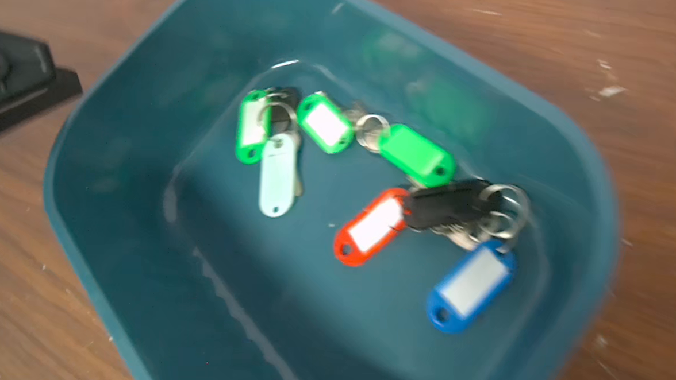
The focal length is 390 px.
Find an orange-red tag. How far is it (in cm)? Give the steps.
Location: (374, 228)
Edge pixels: (338, 259), (403, 202)
Size in the image = √((403 - 338)² + (259 - 202)²) = 86 px
True size ≈ 4.6 cm
Distance from the camera = focal length · true size / size in the image = 390 · 4.6 / 86 = 20.9 cm
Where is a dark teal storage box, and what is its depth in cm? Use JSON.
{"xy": [236, 314], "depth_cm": 21.3}
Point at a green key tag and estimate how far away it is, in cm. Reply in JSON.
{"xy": [324, 122], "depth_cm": 23.3}
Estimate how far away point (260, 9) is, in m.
0.228
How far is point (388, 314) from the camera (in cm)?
19.3
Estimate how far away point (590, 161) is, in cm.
13.5
